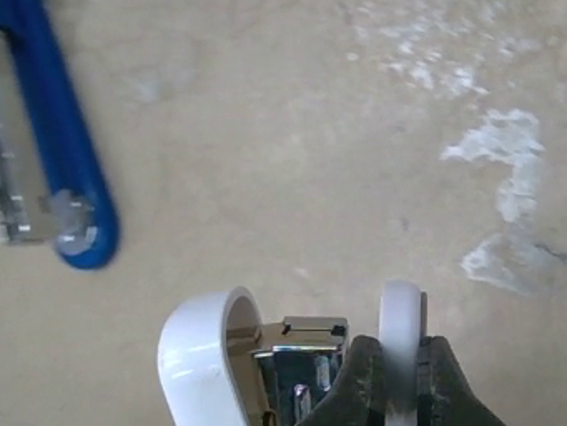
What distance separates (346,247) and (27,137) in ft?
0.487

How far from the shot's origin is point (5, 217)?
0.316 m

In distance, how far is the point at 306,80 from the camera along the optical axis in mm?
265

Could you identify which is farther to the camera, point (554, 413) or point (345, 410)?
point (554, 413)

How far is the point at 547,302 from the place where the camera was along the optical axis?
0.213 m

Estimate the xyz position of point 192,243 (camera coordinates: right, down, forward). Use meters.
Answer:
(-0.035, 0.013, 0.301)

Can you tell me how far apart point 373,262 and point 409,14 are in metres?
0.084

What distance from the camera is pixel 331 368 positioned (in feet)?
0.484

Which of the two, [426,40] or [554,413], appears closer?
[554,413]

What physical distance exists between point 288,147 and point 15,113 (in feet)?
0.406

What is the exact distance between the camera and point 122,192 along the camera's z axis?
1.060 feet

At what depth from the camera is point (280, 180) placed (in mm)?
274

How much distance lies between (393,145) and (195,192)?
9.1cm

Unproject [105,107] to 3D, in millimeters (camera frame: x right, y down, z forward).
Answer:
(-73, -44, 327)

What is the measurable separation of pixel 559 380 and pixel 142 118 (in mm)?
197

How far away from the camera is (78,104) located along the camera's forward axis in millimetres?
336

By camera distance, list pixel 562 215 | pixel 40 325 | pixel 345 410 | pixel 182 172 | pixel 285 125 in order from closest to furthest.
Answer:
pixel 345 410, pixel 562 215, pixel 285 125, pixel 182 172, pixel 40 325

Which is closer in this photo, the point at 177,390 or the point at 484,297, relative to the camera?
the point at 177,390

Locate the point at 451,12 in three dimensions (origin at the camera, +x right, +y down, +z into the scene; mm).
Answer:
(54, -64, 231)

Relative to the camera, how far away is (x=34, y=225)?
0.310 m

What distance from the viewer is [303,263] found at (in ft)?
0.881

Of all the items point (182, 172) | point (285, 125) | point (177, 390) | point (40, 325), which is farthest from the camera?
point (40, 325)

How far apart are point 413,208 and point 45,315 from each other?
0.198 metres
